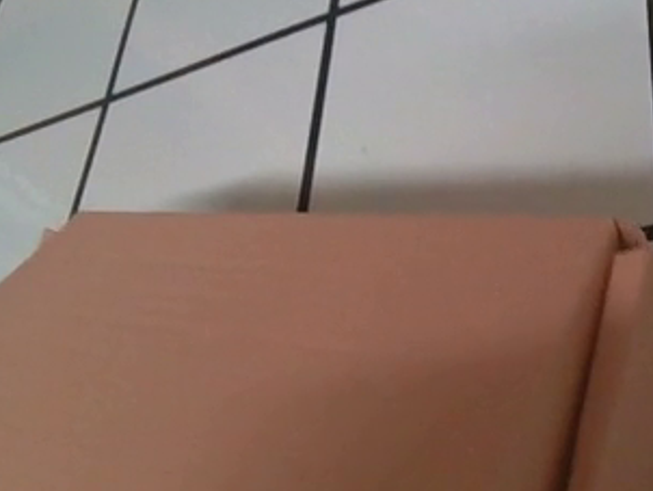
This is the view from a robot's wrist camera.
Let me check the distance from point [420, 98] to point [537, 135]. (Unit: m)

I'd say 0.041 m.

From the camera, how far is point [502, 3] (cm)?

Somewhere near 23.1 cm.

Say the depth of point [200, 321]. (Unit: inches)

Depth: 6.2 in.

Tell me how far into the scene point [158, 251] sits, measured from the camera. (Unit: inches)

About 7.3 in.

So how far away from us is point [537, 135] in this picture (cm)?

Roughly 20.2 cm from the viewpoint.

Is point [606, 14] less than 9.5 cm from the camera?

no

